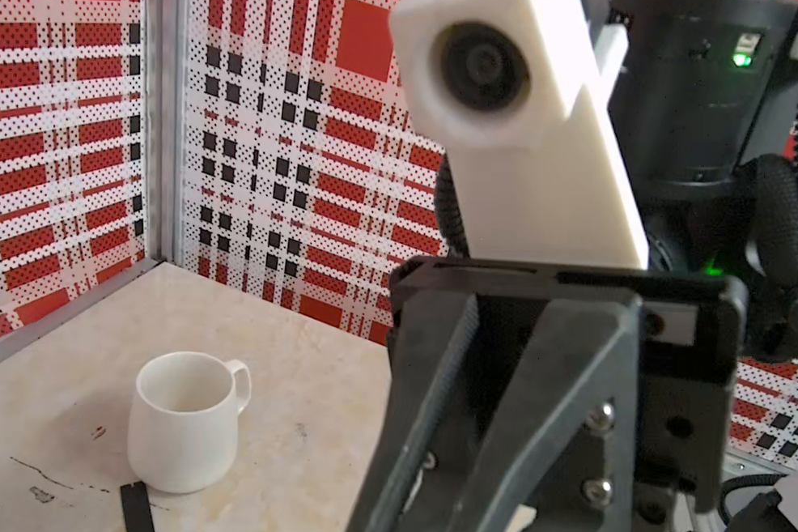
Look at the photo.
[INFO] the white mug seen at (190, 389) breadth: 8.8 centimeters
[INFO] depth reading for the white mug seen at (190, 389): 50.4 centimeters
